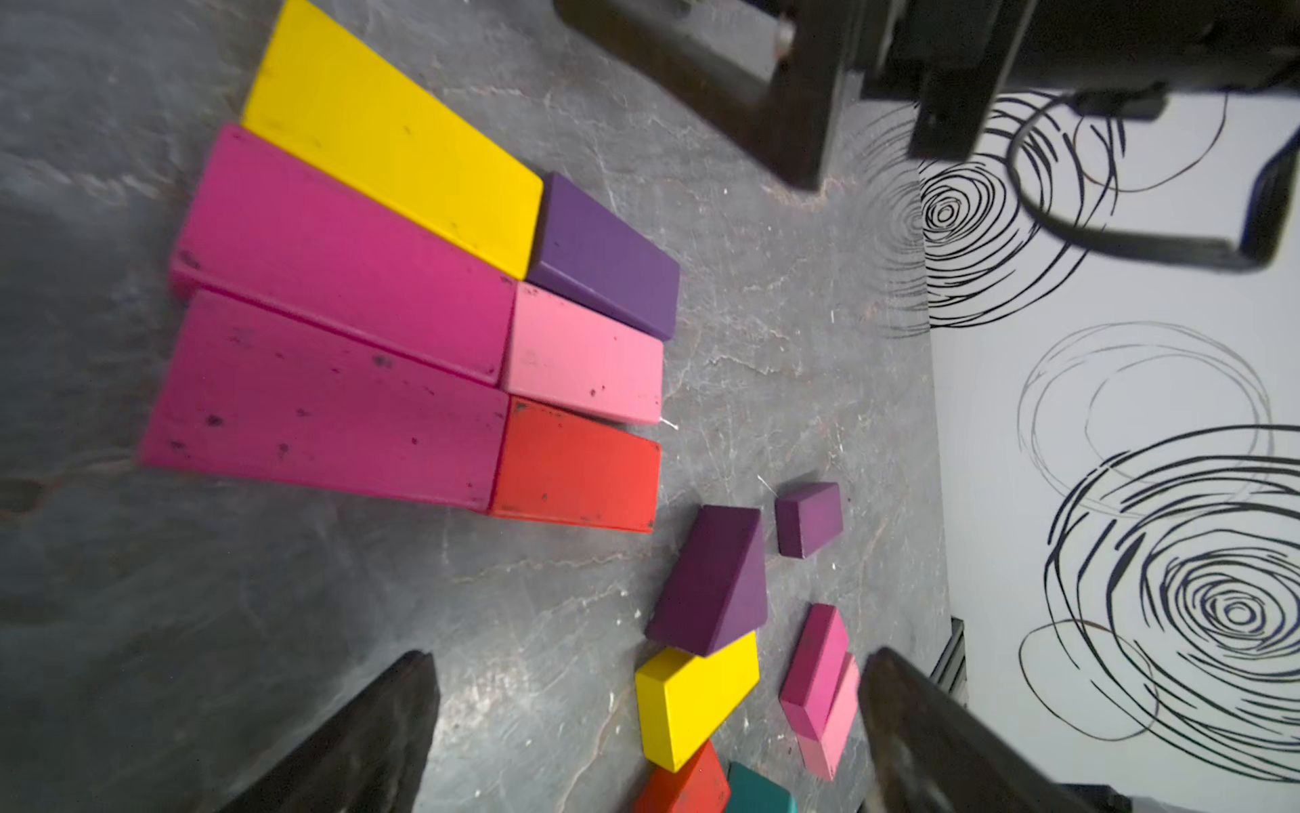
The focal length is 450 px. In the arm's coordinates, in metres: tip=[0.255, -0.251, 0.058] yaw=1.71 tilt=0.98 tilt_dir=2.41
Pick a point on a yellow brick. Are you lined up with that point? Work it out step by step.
Yellow brick: at (336, 106)
Going straight down, the gripper lands at: (508, 613)
Error right in the picture: about -0.052 m
Error up in the picture: about 0.109 m
Picture right, in the arm's axes = (cos(yaw), sin(yaw)) = (cos(1.71), sin(1.71)) = (-0.139, 0.990)
Picture up, in the arm's axes = (-sin(yaw), cos(yaw)) = (-0.990, -0.139)
Move = error right * picture right + error up * picture up = -0.052 * (-0.139, 0.990) + 0.109 * (-0.990, -0.139) = (-0.101, -0.067) m
Goal = tip + move = (0.255, -0.251) + (-0.101, -0.067) = (0.154, -0.318) m
Length of the move = sqrt((-0.101)^2 + (-0.067)^2) = 0.121 m
Lined up (within 0.02 m)? 0.121 >= 0.02, so no
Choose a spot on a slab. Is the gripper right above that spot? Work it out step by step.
Slab: at (286, 241)
Going straight down, the gripper lands at: (508, 613)
Error right in the picture: about -0.058 m
Error up in the picture: about 0.080 m
Picture right, in the arm's axes = (cos(yaw), sin(yaw)) = (cos(1.71), sin(1.71)) = (-0.139, 0.990)
Picture up, in the arm's axes = (-sin(yaw), cos(yaw)) = (-0.990, -0.139)
Move = error right * picture right + error up * picture up = -0.058 * (-0.139, 0.990) + 0.080 * (-0.990, -0.139) = (-0.071, -0.069) m
Goal = tip + move = (0.255, -0.251) + (-0.071, -0.069) = (0.184, -0.320) m
Length of the move = sqrt((-0.071)^2 + (-0.069)^2) = 0.099 m
Lined up (within 0.02 m)? 0.099 >= 0.02, so no
